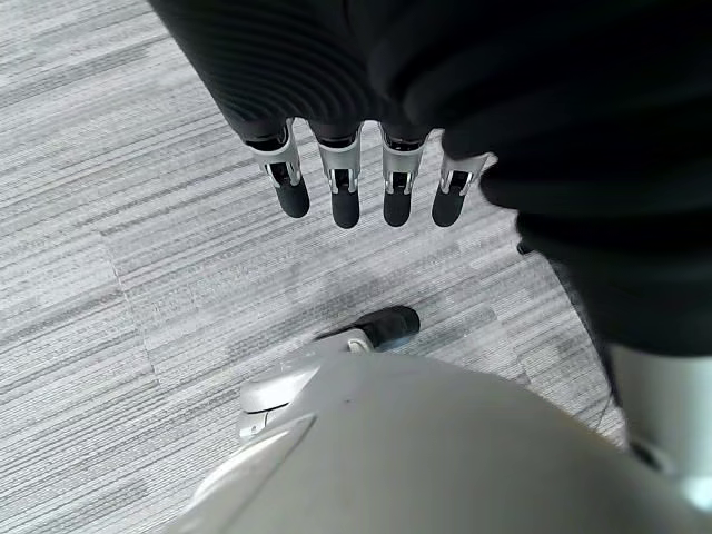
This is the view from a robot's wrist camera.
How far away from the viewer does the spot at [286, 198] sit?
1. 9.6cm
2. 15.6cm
2

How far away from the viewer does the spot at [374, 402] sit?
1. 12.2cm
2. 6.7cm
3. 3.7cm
1

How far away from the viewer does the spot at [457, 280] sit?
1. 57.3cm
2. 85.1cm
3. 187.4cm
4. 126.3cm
1

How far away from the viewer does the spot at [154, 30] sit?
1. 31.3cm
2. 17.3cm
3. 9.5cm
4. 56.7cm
4

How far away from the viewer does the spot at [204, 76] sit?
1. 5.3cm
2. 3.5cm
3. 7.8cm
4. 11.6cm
3

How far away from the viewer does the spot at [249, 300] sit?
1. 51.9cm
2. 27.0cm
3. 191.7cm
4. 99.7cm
1

